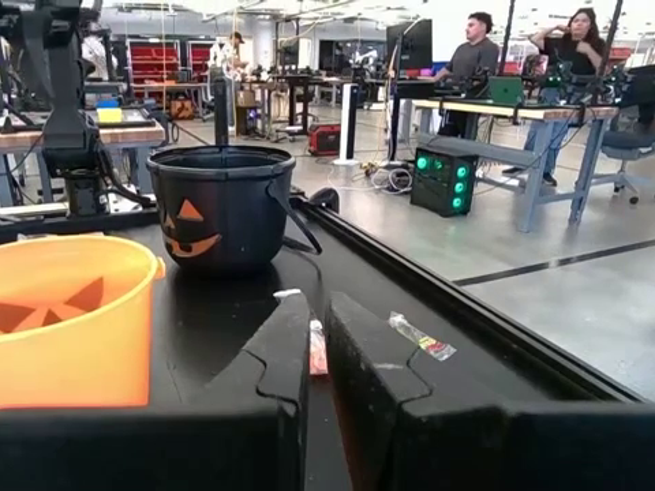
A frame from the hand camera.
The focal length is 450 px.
- What left/right and up/down correction puts the orange cup near (64, 359) dead ahead of the jaws in mm? Positive means right and down.
= [-116, 78]
